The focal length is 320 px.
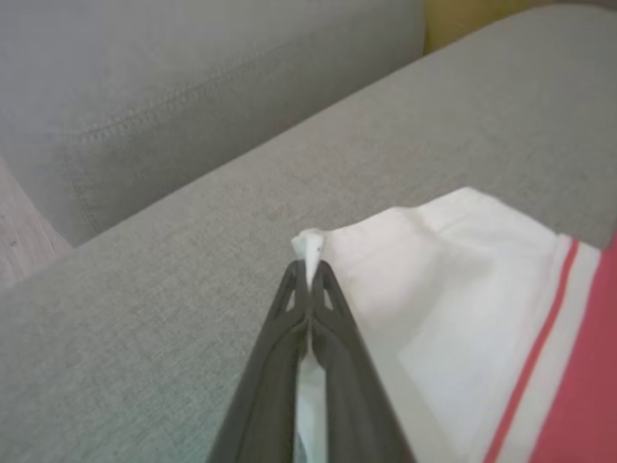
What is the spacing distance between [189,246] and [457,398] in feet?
0.456

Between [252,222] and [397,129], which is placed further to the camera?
[397,129]

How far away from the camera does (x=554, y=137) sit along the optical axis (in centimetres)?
21.0

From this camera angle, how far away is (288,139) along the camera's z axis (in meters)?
0.222

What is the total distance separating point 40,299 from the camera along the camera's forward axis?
15.0cm

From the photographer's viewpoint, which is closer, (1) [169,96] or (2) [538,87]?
(2) [538,87]

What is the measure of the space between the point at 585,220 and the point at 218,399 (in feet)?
0.680

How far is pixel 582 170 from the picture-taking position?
19.2 centimetres

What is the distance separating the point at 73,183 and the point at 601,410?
37.0 cm

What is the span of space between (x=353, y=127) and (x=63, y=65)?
265 mm

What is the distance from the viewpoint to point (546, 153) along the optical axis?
201 mm

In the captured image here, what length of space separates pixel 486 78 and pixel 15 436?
1.195 feet

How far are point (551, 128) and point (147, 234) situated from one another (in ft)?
0.895

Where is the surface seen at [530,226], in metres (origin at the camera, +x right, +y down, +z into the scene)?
(0.113, -0.003, 0.157)

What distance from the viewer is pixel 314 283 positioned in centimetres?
9.2

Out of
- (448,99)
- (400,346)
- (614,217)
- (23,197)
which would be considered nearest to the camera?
(400,346)

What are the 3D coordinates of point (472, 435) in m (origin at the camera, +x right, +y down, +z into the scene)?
(0.057, 0.071, 0.104)

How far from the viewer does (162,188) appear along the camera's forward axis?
302 mm

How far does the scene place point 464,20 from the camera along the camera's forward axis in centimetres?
49.1

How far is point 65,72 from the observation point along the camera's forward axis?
0.892 ft

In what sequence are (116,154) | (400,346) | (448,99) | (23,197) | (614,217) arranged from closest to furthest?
(400,346) → (614,217) → (448,99) → (116,154) → (23,197)

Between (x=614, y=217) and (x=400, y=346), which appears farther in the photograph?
(x=614, y=217)

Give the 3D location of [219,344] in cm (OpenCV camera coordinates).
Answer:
(-3.8, 4.8, 13.1)
